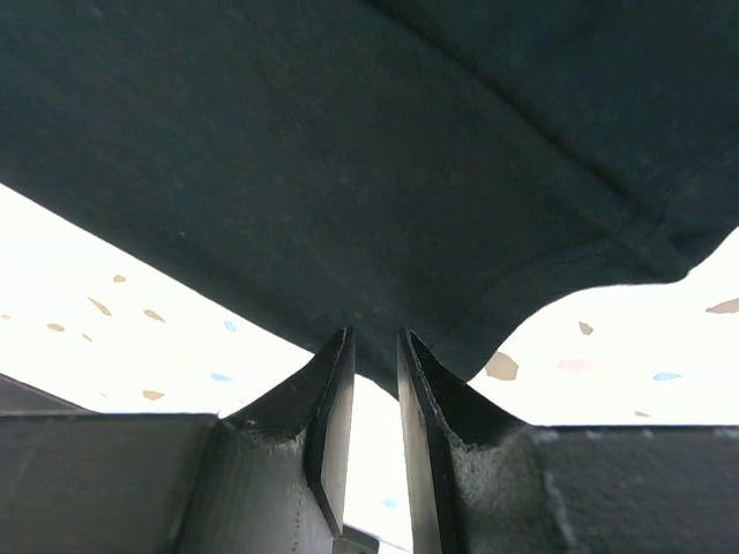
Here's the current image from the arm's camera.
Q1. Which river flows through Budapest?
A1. The Danube

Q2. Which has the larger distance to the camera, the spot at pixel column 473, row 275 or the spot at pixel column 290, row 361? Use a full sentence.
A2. Of the spot at pixel column 473, row 275 and the spot at pixel column 290, row 361, the one farther from the camera is the spot at pixel column 290, row 361.

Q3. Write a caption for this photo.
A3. A gripper reaches the edge of a dark cloth on a speckled white surface.

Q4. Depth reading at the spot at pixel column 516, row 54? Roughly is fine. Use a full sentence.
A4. Looking through the camera, the spot at pixel column 516, row 54 is about 11 cm away.

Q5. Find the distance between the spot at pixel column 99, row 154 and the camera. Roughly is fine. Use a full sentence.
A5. The camera is separated from the spot at pixel column 99, row 154 by 16 cm.

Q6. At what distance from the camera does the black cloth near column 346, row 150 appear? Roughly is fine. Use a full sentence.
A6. The z-distance from the camera to the black cloth near column 346, row 150 is 14 cm.

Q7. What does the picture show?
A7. It shows dark fabric spread on a white, colour-flecked surface, with a pair of black gripper fingers at its edge.

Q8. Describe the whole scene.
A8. A dark, nearly black piece of fabric with a stitched hem lies across a white surface speckled with tan, pink and pale blue flecks. Two dark gripper fingers reach in from the bottom of the view, close to the fabric's edge.

